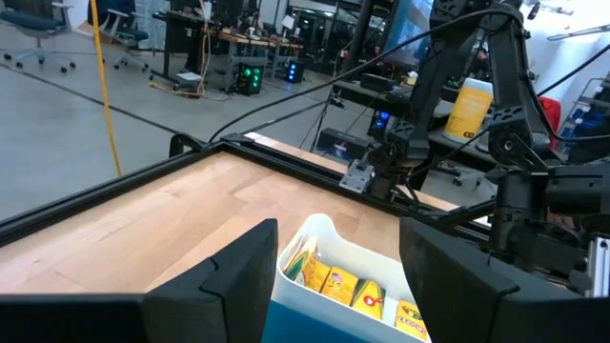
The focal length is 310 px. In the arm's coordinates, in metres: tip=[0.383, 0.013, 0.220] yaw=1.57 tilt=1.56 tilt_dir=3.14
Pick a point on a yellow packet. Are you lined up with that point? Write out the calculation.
Yellow packet: pixel (367, 303)
Where the gripper would land if it went straight down: below the image
Gap right in the image ≈ 0.112 m
Gap up in the image ≈ 0.187 m
Image right, in the arm's axes = (cos(yaw), sin(yaw)) = (cos(1.57), sin(1.57)) = (0.001, 1.000)
Image up, in the arm's axes = (-sin(yaw), cos(yaw)) = (-1.000, 0.001)
Move = gap right × image right + gap up × image up = 0.112 × (0.001, 1.000) + 0.187 × (-1.000, 0.001) = (-0.187, 0.112) m
New position = tip + move = (0.383, 0.013) + (-0.187, 0.112) = (0.196, 0.125) m
Length of the move = √((-0.187)² + 0.112²) = 0.218 m
Lined up (within 0.02 m)? 0.218 ≥ 0.02, so no
